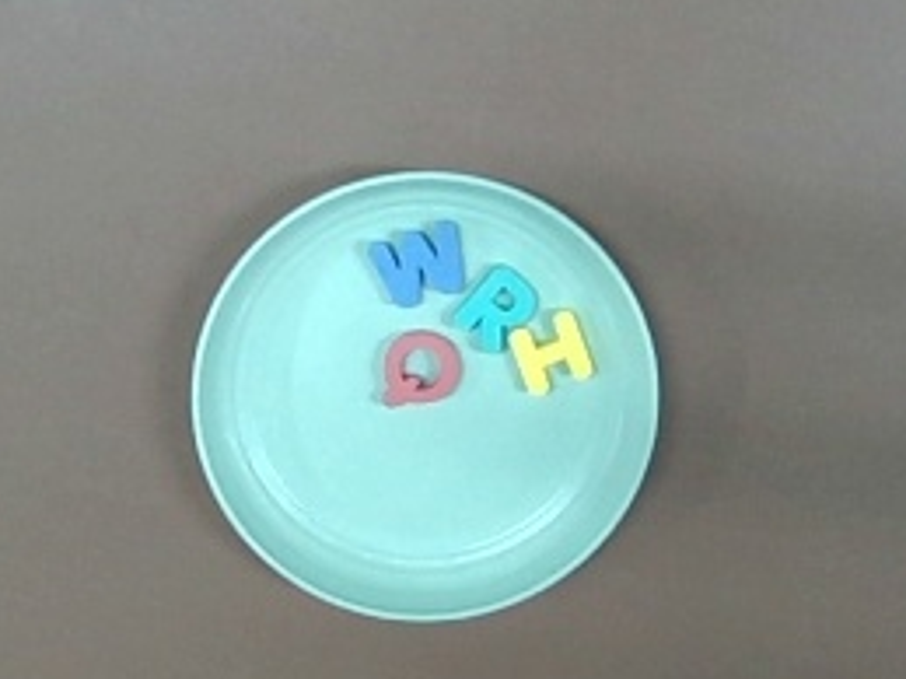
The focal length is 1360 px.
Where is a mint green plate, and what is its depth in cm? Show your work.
Location: (453, 505)
Edge pixels: (194, 397), (655, 397)
Size in the image = 655 - 194 = 461 px
True size ≈ 19.7 cm
Depth = focal length × true size / size in the image = 1360 × 19.7 / 461 = 58.1 cm
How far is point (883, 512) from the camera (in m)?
0.625
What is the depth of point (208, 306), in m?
0.592
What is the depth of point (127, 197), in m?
0.581
